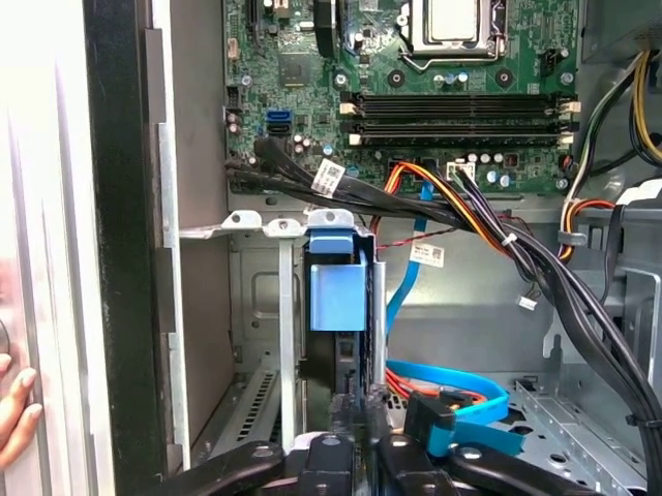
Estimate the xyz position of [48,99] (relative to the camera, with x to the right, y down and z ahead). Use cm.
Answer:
(-21.4, -11.7, 30.8)

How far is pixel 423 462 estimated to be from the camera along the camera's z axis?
0.097m

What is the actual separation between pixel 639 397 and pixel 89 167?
253mm

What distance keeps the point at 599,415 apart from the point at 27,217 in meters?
0.439

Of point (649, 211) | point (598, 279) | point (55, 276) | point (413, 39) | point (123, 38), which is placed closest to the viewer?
point (123, 38)

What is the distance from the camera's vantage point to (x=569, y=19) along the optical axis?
10.98 inches

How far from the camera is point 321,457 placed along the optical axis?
3.84 inches

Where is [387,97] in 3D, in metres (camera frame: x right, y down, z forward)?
(0.040, -0.107, 0.280)

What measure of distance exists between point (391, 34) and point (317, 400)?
24.5 cm

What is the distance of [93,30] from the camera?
13.4 cm

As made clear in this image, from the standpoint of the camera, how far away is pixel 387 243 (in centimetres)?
30.7

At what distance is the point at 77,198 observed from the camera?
0.317m

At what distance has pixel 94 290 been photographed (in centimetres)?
32.6

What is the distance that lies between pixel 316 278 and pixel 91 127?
0.310 ft

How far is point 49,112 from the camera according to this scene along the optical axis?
0.310 meters

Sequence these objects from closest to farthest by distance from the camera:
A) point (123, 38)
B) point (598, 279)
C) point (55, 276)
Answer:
point (123, 38) < point (598, 279) < point (55, 276)

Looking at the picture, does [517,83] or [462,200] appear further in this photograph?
[517,83]

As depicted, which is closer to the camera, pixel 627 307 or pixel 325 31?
pixel 325 31

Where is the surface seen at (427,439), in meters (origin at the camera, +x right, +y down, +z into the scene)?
(0.026, 0.049, 0.108)

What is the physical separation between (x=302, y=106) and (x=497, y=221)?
0.152 meters

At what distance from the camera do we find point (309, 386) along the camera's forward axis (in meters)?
0.169

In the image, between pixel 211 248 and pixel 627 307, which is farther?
pixel 627 307

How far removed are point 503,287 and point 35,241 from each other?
1.216 feet
